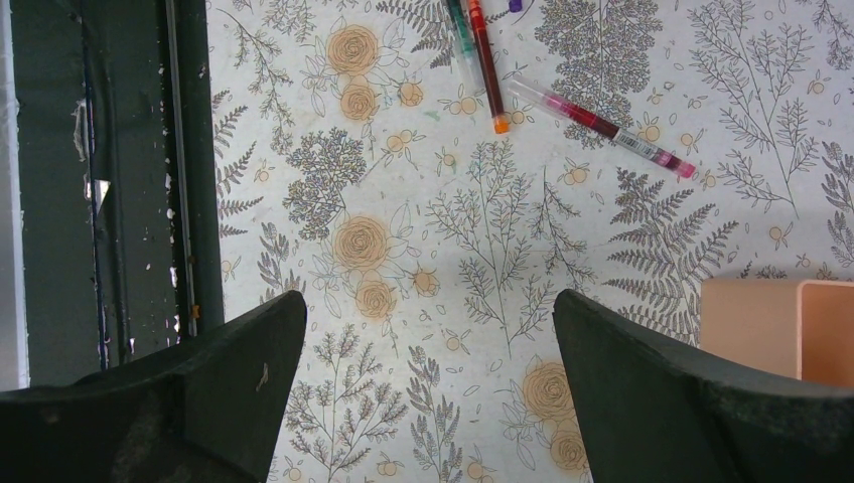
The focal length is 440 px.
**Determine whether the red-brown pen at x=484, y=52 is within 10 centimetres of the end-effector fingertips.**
nope

